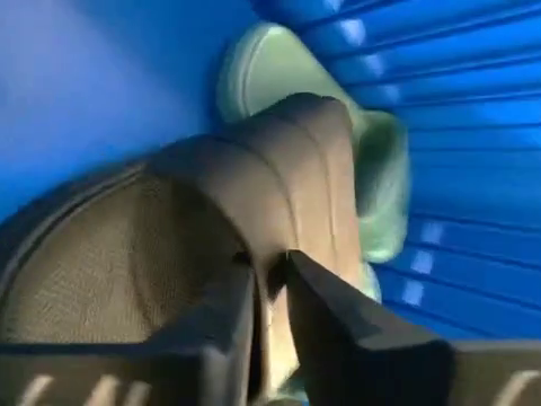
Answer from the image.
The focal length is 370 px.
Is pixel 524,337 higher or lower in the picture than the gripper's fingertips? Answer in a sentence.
In the picture, pixel 524,337 appears lower than the gripper's fingertips.
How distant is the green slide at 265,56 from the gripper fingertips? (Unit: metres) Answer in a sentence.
Measured from the fingertips, the green slide at 265,56 is 0.166 m away.
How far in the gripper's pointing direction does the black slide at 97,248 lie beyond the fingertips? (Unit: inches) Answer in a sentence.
The along-axis distance from the fingertips to the black slide at 97,248 works out to 1.7 in.
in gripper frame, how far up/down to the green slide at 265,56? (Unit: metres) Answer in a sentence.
The gripper's vertical error to the green slide at 265,56, expressed in its own frame, is 0.062 m up.
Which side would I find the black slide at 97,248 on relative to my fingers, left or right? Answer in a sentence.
Measured against the claw, the black slide at 97,248 lies left.
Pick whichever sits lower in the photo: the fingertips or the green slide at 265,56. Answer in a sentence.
In the photo, the fingertips appear lower than the green slide at 265,56.
